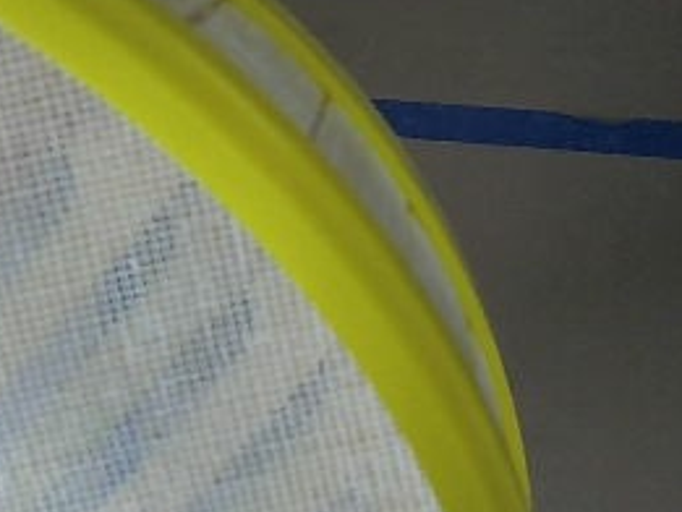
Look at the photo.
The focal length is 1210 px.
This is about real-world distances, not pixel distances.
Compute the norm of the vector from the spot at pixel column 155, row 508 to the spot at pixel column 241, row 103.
8.7 centimetres.
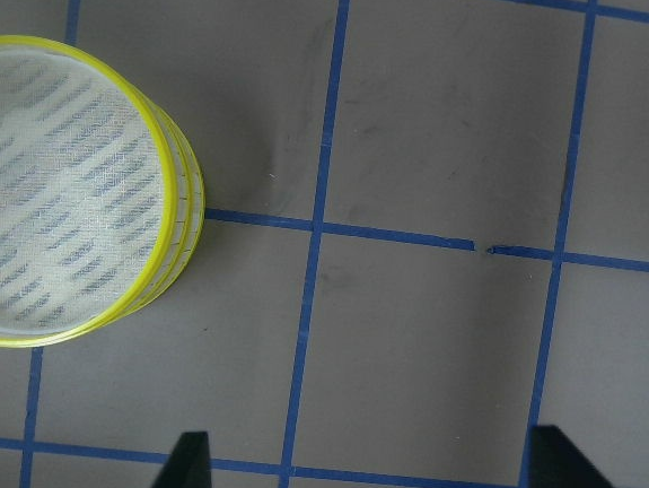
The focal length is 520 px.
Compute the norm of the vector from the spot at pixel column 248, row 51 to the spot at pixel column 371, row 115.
12.7 centimetres.
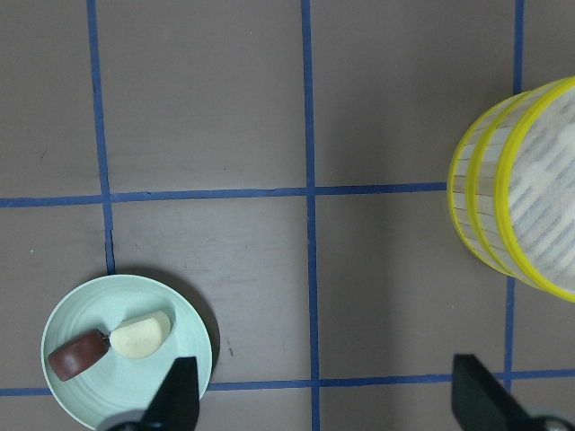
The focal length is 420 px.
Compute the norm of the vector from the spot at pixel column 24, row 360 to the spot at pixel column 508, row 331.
60.1 centimetres.
